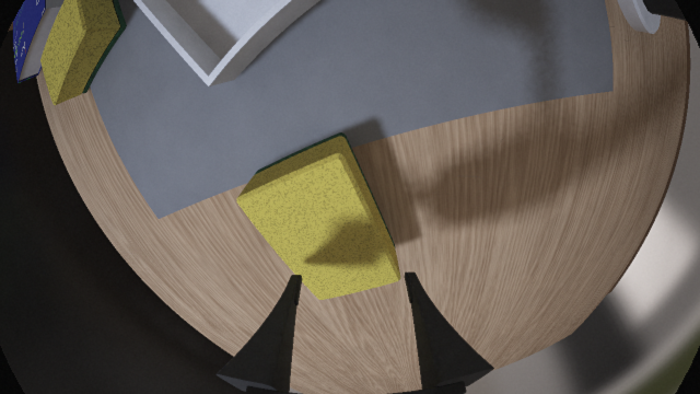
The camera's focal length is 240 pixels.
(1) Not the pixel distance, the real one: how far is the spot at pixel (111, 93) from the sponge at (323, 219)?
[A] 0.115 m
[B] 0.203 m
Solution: [B]
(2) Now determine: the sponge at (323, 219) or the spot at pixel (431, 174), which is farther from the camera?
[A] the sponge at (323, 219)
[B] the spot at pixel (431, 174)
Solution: [B]
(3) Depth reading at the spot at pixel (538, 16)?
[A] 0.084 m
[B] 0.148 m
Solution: [A]
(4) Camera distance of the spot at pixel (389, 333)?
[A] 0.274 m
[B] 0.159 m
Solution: [A]
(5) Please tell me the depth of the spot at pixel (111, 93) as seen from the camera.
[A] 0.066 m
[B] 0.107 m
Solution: [B]
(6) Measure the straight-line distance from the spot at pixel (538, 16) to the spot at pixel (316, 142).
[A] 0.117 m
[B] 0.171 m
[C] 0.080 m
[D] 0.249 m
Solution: [B]
